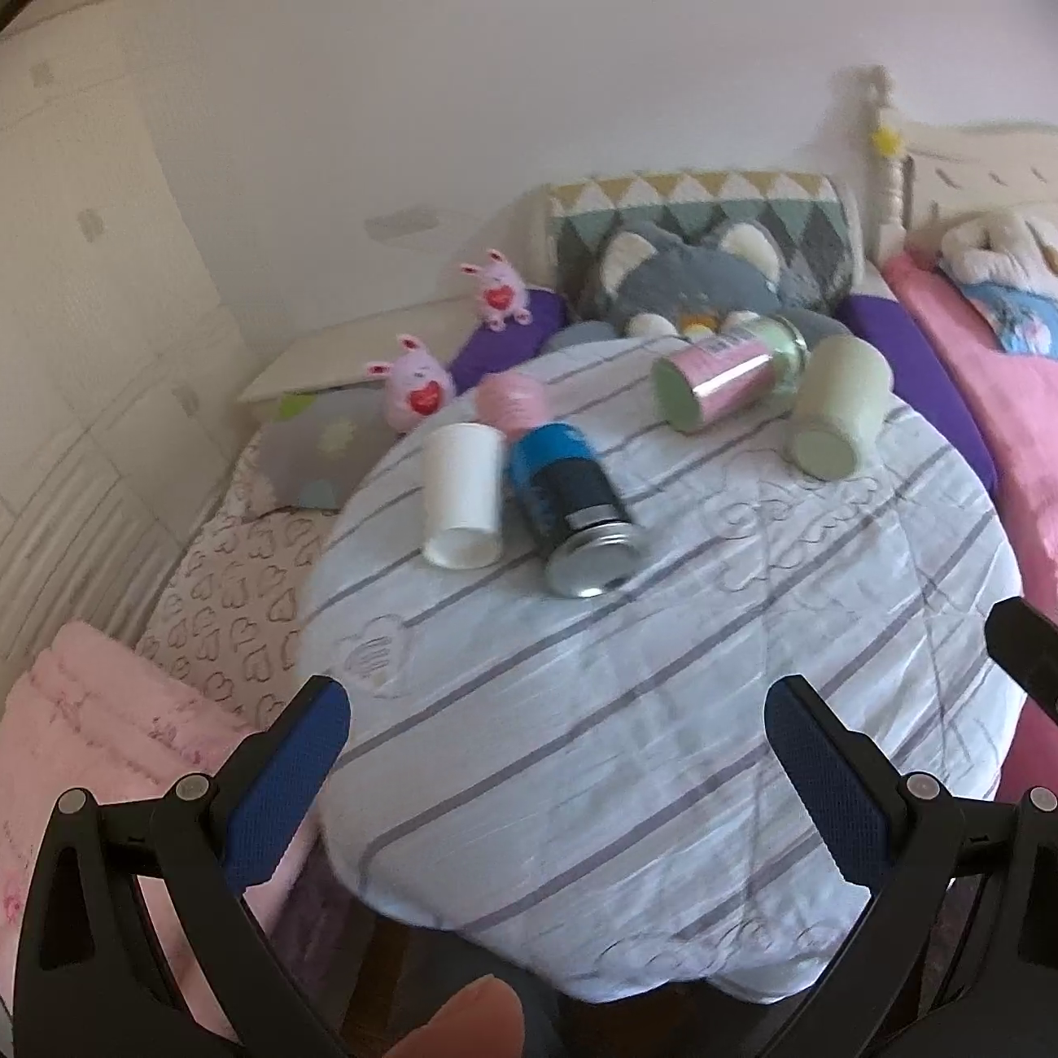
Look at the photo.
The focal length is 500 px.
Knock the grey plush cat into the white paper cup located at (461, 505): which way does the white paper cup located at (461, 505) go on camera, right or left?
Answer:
left
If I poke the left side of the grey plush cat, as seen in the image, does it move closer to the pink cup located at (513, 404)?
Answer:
no
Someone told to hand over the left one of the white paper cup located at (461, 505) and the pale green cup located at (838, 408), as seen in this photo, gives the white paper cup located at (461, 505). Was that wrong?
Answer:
no
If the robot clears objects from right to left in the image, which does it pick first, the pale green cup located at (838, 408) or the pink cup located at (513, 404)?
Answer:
the pale green cup
